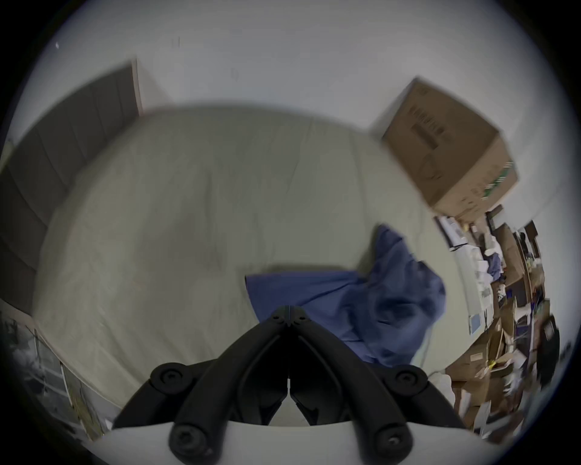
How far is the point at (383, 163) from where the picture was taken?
56.0cm.
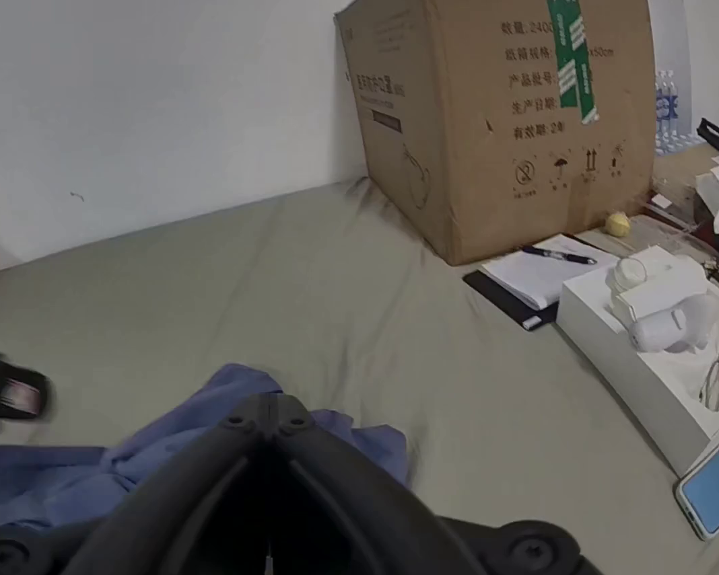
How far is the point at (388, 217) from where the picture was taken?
86.6cm.
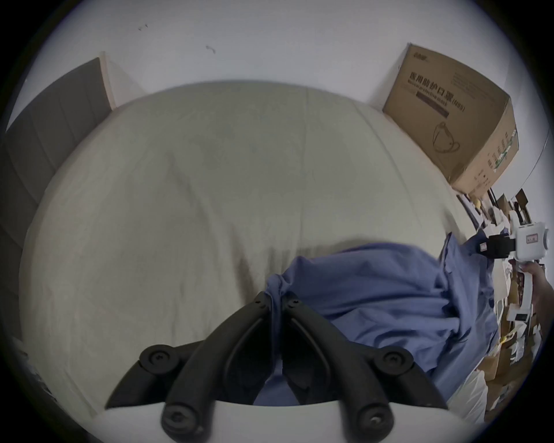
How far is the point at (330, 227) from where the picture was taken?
18.7cm.
